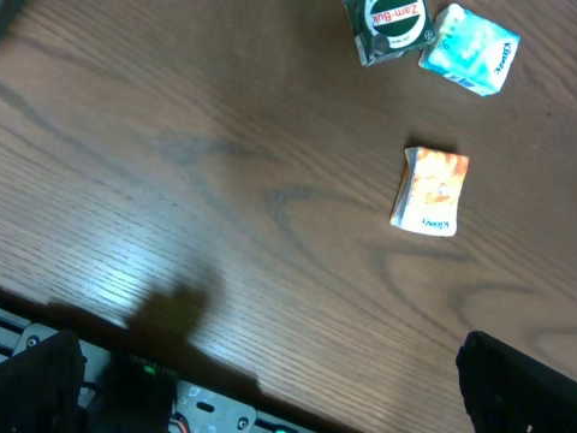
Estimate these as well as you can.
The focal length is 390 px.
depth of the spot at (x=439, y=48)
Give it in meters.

0.341 meters.

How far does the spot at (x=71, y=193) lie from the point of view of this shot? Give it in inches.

12.2 inches.

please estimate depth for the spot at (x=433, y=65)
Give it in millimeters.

355 millimeters.

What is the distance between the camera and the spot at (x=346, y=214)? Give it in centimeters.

36.4 centimeters.

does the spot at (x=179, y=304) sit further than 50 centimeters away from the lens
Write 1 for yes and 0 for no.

0

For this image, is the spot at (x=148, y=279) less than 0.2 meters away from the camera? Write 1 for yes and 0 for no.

0

